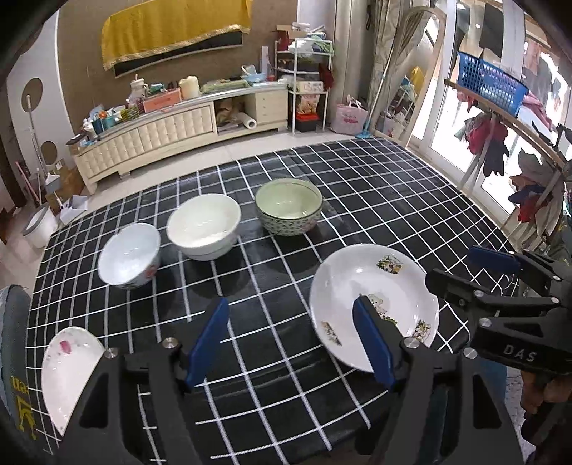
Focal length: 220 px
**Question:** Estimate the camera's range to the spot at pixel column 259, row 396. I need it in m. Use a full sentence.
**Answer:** Looking through the camera, the spot at pixel column 259, row 396 is about 0.197m away.

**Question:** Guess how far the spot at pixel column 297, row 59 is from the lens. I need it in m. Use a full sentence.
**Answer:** The estimated depth of the spot at pixel column 297, row 59 from the camera is 1.201m.

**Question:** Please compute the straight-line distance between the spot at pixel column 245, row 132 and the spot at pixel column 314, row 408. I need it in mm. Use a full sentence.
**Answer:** The distance separating the spot at pixel column 245, row 132 and the spot at pixel column 314, row 408 is roughly 1741mm.

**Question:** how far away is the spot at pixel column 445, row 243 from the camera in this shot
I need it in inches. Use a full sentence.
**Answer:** Along the camera's viewing axis, the spot at pixel column 445, row 243 is 13.8in out.

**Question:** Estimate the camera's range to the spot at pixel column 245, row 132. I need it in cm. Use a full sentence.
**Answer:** The spot at pixel column 245, row 132 is at a depth of 154.5cm.

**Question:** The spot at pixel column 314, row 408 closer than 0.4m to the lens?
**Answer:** Yep.

